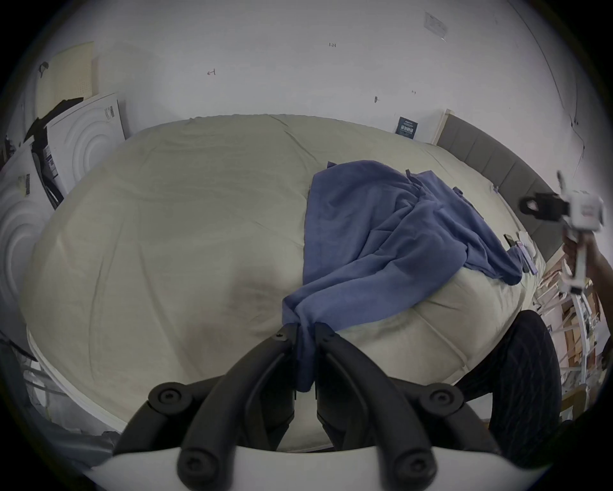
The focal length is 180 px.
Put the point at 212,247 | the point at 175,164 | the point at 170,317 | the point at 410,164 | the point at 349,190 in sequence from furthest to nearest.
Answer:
the point at 410,164
the point at 175,164
the point at 349,190
the point at 212,247
the point at 170,317

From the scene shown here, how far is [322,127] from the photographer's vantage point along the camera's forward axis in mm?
637

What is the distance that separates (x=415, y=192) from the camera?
23.4cm

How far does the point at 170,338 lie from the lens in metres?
0.127

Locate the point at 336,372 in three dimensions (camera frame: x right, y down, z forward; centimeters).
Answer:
(1.3, 5.3, 6.4)

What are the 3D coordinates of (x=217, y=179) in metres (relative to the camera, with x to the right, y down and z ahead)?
(-0.164, -0.123, 0.294)

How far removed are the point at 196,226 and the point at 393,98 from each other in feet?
4.380

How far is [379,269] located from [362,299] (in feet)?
0.158

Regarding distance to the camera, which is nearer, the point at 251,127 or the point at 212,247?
the point at 212,247

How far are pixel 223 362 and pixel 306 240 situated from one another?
0.161 meters

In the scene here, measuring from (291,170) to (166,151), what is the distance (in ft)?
1.265

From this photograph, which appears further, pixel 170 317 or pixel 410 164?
pixel 410 164

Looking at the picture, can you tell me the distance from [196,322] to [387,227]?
23.0 cm

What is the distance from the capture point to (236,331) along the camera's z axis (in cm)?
14.8

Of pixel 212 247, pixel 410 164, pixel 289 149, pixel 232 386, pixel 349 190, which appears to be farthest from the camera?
pixel 410 164

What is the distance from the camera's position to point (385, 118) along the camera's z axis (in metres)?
0.953

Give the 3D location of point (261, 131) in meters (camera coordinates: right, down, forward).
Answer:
(-0.150, -0.380, 0.511)

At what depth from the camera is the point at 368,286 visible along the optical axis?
14.9 cm

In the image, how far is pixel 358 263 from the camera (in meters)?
0.172

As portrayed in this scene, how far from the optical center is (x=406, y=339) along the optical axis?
0.163m

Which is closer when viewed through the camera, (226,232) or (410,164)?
(226,232)

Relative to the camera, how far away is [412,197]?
0.223 m

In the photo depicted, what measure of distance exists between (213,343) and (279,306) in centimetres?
7.3
